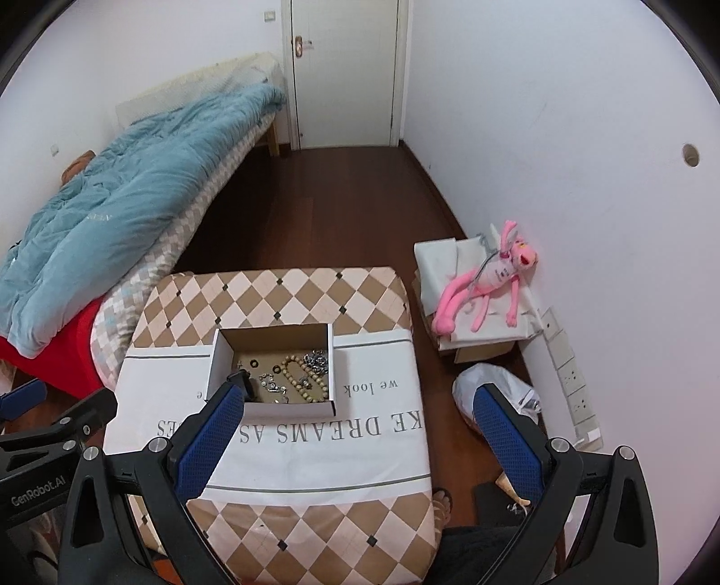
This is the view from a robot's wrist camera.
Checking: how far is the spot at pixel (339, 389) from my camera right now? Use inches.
16.3 inches.
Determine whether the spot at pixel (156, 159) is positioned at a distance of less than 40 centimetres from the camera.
No.
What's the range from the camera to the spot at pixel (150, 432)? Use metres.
0.339 metres.
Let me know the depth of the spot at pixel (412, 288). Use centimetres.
115.0 centimetres.
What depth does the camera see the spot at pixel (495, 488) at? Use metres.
0.626 metres.
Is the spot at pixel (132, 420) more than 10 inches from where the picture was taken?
Yes.
